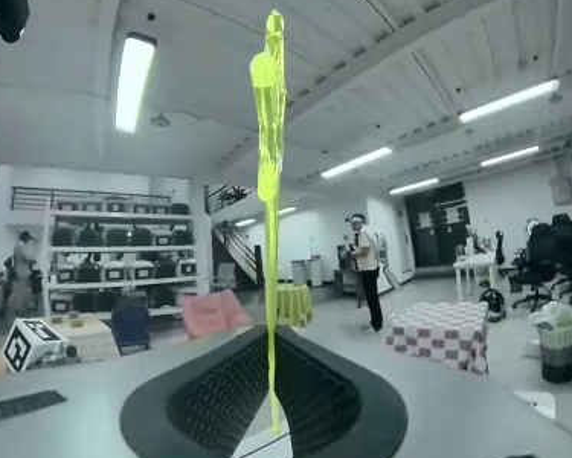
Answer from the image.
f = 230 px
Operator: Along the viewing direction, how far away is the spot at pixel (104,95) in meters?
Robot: roughly 1.54 m
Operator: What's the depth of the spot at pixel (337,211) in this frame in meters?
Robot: roughly 5.52 m
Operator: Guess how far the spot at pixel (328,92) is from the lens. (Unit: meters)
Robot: roughly 2.05 m
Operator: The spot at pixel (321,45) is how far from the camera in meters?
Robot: roughly 1.63 m
